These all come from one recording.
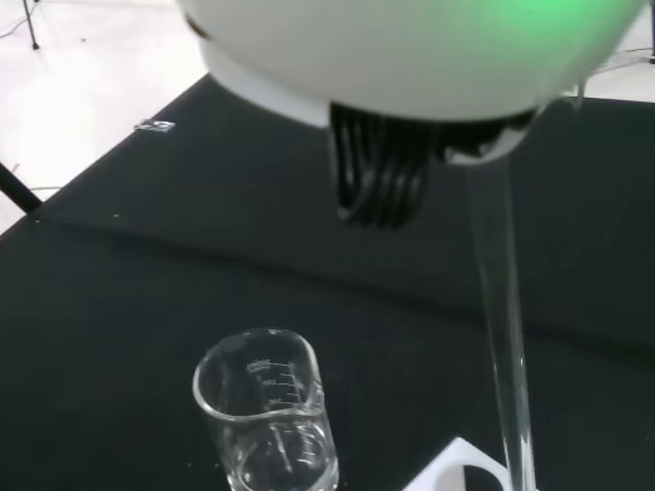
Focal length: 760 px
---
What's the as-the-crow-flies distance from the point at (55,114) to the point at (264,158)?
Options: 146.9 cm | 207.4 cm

207.4 cm

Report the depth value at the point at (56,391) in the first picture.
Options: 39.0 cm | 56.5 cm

56.5 cm

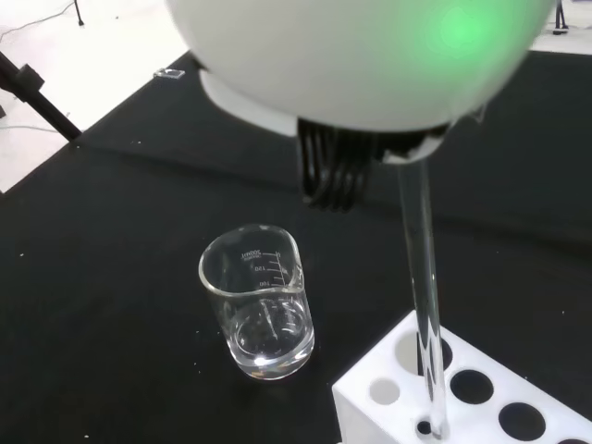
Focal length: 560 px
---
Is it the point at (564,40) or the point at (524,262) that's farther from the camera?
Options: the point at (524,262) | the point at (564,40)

the point at (564,40)

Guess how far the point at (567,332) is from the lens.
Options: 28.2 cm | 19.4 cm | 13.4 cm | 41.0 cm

41.0 cm

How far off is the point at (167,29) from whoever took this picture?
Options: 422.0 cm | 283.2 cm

283.2 cm

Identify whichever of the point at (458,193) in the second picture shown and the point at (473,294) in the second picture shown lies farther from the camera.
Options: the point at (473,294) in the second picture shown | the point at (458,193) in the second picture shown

the point at (458,193) in the second picture shown

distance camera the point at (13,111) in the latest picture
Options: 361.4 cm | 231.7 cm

231.7 cm

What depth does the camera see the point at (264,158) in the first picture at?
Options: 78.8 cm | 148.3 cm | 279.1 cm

78.8 cm

